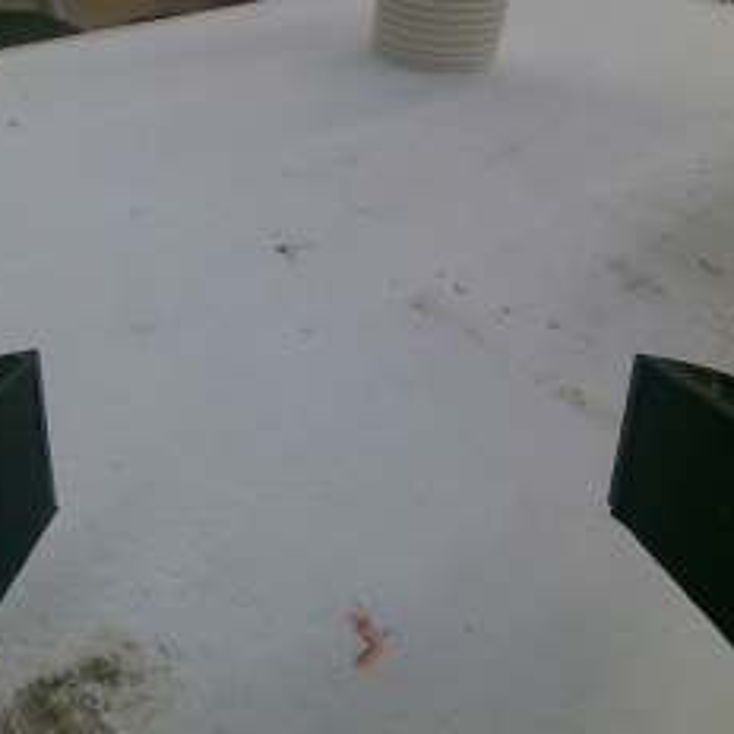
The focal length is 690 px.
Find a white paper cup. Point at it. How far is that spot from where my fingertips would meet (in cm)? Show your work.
Where the fingertips would meet: at (327, 425), depth ≈ 11.4 cm
White paper cup: at (435, 36), depth ≈ 36.3 cm
Forward = object depth - fingertip depth = 36.3 - 11.4 = 24.9 cm
Right of the fingertips ≈ 7.8 cm
Down from the fingertips ≈ -19.0 cm
Straight-line distance = √(forward² + right² + down²) = √(24.9² + 7.8² + (-19.0)²) = 32.3 cm
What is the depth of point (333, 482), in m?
0.160
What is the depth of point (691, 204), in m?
0.273
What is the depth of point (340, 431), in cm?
17.2
